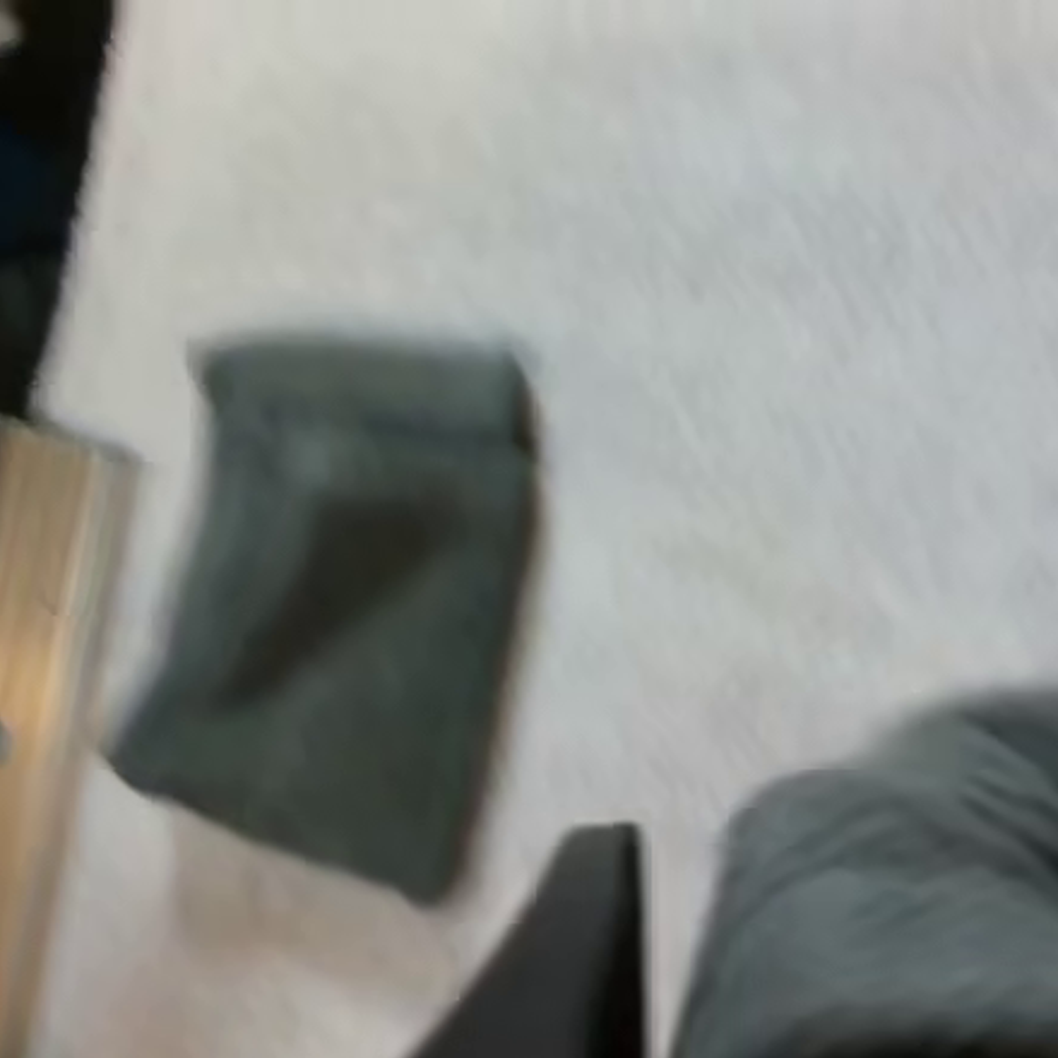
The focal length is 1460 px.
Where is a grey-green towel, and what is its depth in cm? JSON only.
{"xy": [316, 715], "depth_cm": 45.1}
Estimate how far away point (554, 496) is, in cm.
42.2
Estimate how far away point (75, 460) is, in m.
0.57
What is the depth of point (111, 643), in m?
0.57
